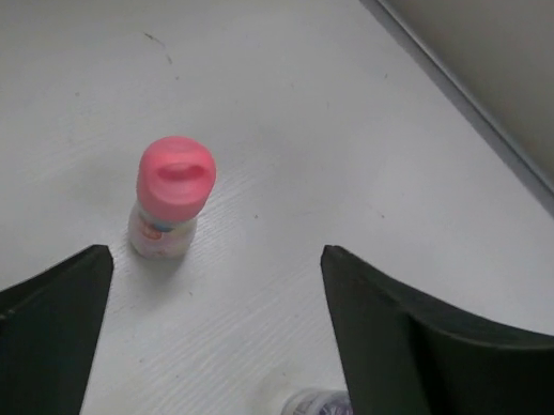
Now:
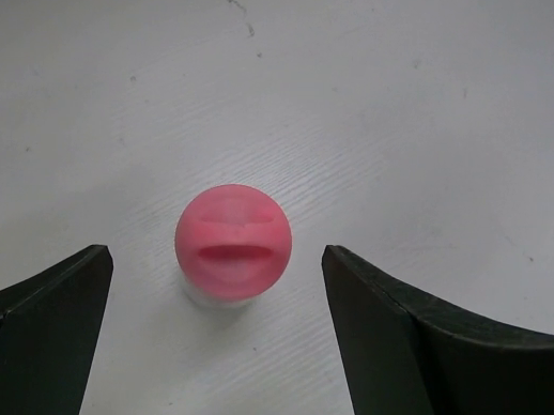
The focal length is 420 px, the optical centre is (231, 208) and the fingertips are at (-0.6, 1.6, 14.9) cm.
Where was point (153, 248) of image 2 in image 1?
[104, 222]
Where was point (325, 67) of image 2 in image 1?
[227, 87]
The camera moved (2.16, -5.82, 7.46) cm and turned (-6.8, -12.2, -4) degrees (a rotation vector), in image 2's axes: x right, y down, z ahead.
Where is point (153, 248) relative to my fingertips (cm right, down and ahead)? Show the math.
In image 1: (104, 222)
Lens distortion: small
Corrected for the turn = (104, 222) rotated by (6.8, 12.2, 4) degrees = (198, 167)
Disparity in y = 167 - 248 = -81 px
Pixels from centre = 167 - 208 = -41 px
Depth = (focal length · move down - pixels from centre · move ahead) / disparity = (420 · (-5.82) - (-41) · 7.46) / (-81) = (-2444.4 - (-305.86)) / (-81) = -2138.54 / (-81) = 26.4 cm
Right of the camera = (x - centre x) · depth / focal length = (153 - 231) · 26.4 / 420 = -4.9 cm
Down from the camera = (y - centre y) · depth / focal length = (248 - 208) · 26.4 / 420 = 2.5 cm
From the fingertips = (right, down, depth) - fingertips = (-4.9, 2.5, 26.4) - (-0.6, 1.6, 14.9) = (-4.3, 0.9, 11.5) cm
Would closing now pinch that exact spot? no
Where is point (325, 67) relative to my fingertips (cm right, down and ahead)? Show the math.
In image 1: (227, 87)
Lens distortion: small
Corrected for the turn = (227, 87) rotated by (6.8, 12.2, 4) degrees = (330, 30)
Disparity in y = 30 - 67 = -37 px
Pixels from centre = 30 - 208 = -178 px
Depth = (focal length · move down - pixels from centre · move ahead) / disparity = (420 · (-5.82) - (-178) · 7.46) / (-37) = (-2444.4 - (-1327.88)) / (-37) = -1116.52 / (-37) = 30.2 cm
Right of the camera = (x - centre x) · depth / focal length = (325 - 231) · 30.2 / 420 = 6.8 cm
Down from the camera = (y - centre y) · depth / focal length = (67 - 208) · 30.2 / 420 = -10.1 cm
From the fingertips = (right, down, depth) - fingertips = (6.8, -10.1, 30.2) - (-0.6, 1.6, 14.9) = (7.4, -11.7, 15.3) cm
Would closing now pinch that exact spot? no
